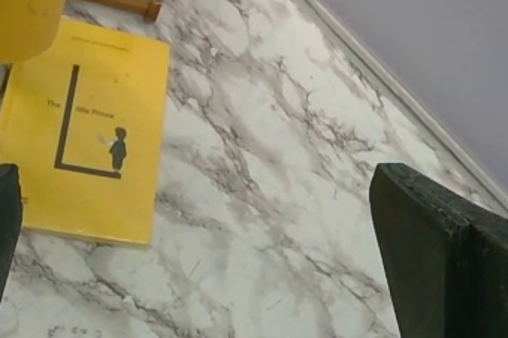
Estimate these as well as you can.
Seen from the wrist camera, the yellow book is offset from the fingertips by 4.8 inches to the left.
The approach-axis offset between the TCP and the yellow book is 10.6 inches.
